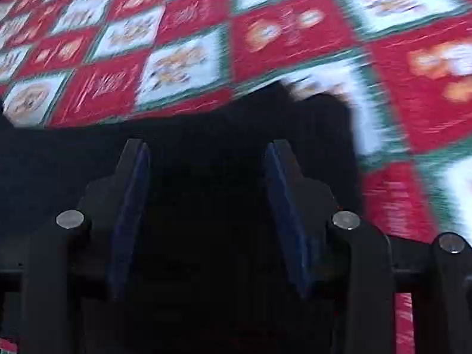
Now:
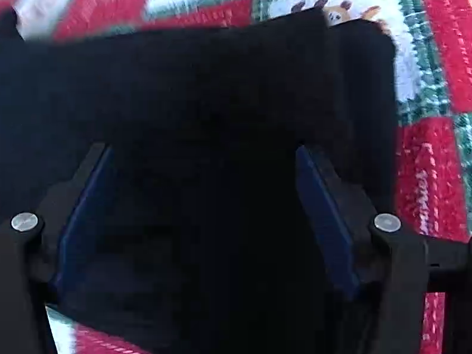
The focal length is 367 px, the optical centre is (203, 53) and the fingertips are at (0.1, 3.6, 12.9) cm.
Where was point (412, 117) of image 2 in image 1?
[378, 165]
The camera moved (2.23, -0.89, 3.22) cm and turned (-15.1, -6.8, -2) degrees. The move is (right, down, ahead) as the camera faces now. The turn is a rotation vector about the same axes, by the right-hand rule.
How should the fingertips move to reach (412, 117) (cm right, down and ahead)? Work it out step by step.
Match in image 1: (378, 165)
Lens distortion: too large to triangulate
Depth ≈ 12.7 cm
Right of the camera ≈ 8.2 cm
Down from the camera ≈ 2.5 cm
From the fingertips = (right, down, depth) - fingertips = (8.2, 2.5, 12.7) - (0.1, 3.6, 12.9) = (8.1, -1.1, -0.2) cm
Between the fingers? no
